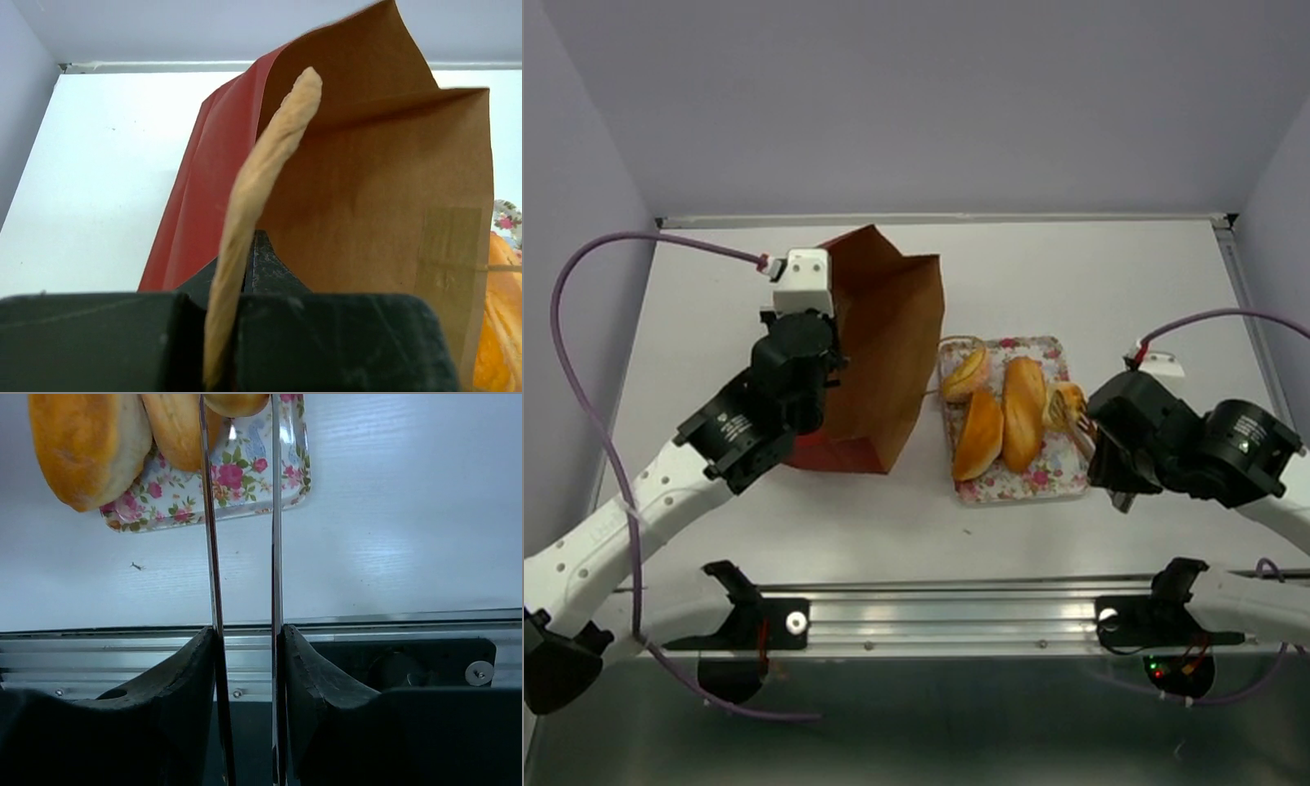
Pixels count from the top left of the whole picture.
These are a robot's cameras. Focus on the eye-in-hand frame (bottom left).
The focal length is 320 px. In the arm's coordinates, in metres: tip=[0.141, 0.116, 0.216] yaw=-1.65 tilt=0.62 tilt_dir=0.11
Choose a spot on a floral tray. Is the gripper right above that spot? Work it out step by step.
Floral tray: at (245, 484)
Going straight down, the gripper lands at: (282, 562)
Offset right in the image ~ -0.036 m
Offset up in the image ~ 0.076 m
Image right, in the arm's axes = (cos(yaw), sin(yaw)) = (cos(-1.65), sin(-1.65)) = (-0.079, -0.997)
Image up, in the arm's axes = (-sin(yaw), cos(yaw)) = (0.997, -0.079)
Move = offset right * image right + offset up * image up = -0.036 * (-0.079, -0.997) + 0.076 * (0.997, -0.079) = (0.079, 0.030) m
Goal = tip + move = (0.141, 0.116) + (0.079, 0.030) = (0.220, 0.146) m
Length of the move = sqrt(0.079**2 + 0.030**2) = 0.085 m
Lined up (within 0.02 m)? 0.085 >= 0.02, so no
